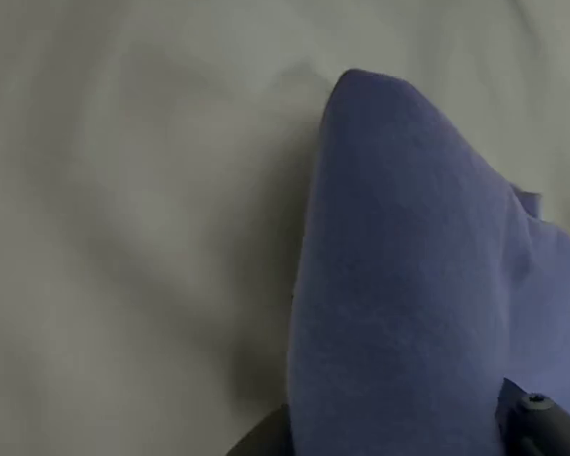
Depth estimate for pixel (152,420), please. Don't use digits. Eleven centimetres.
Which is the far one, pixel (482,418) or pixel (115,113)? Pixel (115,113).
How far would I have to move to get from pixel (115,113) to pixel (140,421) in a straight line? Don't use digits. Nine centimetres.
